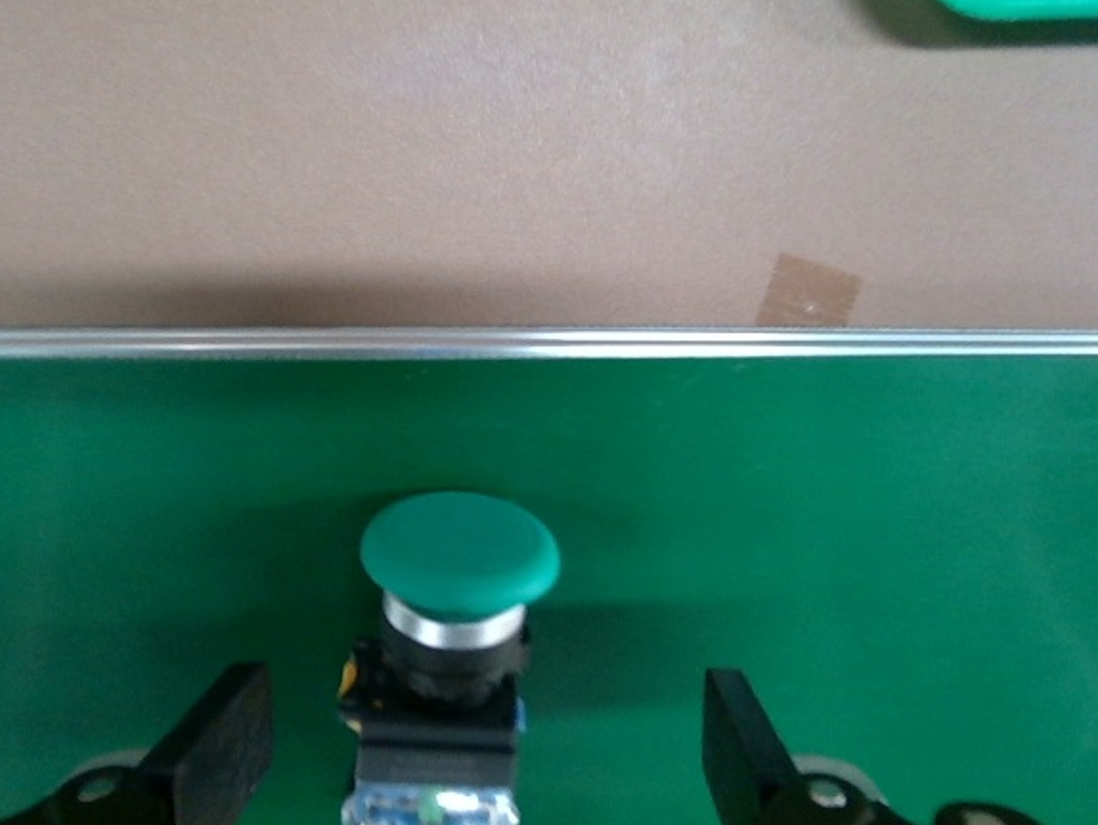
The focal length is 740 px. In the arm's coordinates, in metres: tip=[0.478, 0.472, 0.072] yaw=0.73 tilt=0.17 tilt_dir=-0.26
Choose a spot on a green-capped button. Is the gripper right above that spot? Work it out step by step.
Green-capped button: pixel (452, 667)
Spot straight below the gripper: (493, 688)
Gap right in the image ≈ -0.008 m
Gap up in the image ≈ 0.018 m
Image right, in the arm's axes = (cos(yaw), sin(yaw)) = (cos(0.73), sin(0.73)) = (0.745, 0.667)
Image up, in the arm's axes = (-sin(yaw), cos(yaw)) = (-0.667, 0.745)
Move = gap right × image right + gap up × image up = -0.008 × (0.745, 0.667) + 0.018 × (-0.667, 0.745) = (-0.018, 0.008) m
Target = tip + move = (0.478, 0.472) + (-0.018, 0.008) = (0.460, 0.480) m
Length of the move = √((-0.018)² + 0.008²) = 0.01970 m
Lined up (within 0.02 m)? 0.01970 < 0.02, so yes
